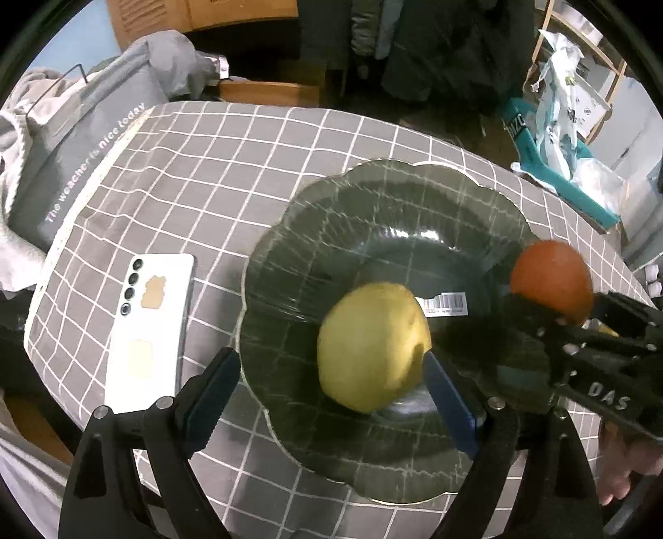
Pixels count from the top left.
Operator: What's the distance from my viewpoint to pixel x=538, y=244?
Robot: Approximately 114 mm.
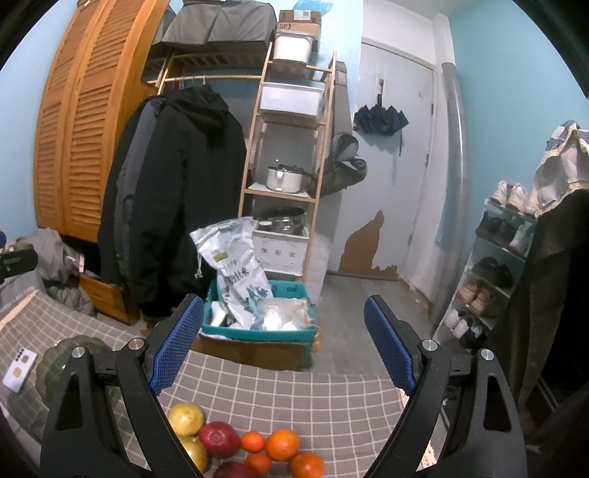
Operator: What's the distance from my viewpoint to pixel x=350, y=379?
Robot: Approximately 434 mm.
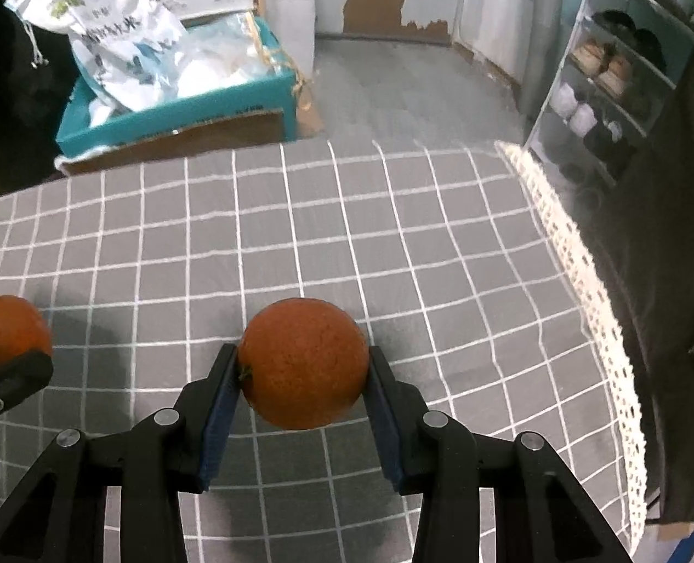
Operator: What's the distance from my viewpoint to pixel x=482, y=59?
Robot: Approximately 1291 mm.
